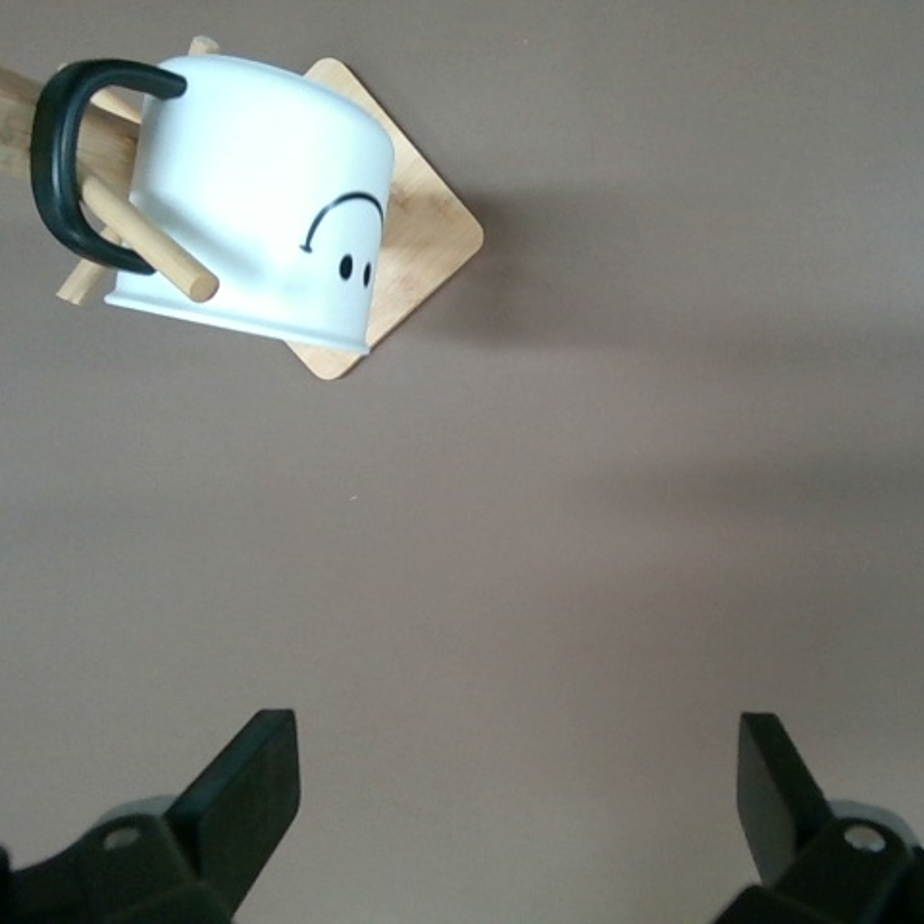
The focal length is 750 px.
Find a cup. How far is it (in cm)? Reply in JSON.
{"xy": [262, 168], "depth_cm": 25.6}
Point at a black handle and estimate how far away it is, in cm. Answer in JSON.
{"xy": [66, 95], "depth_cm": 21.9}
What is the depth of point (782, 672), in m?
0.590
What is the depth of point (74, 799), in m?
0.638
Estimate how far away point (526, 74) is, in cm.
50.5
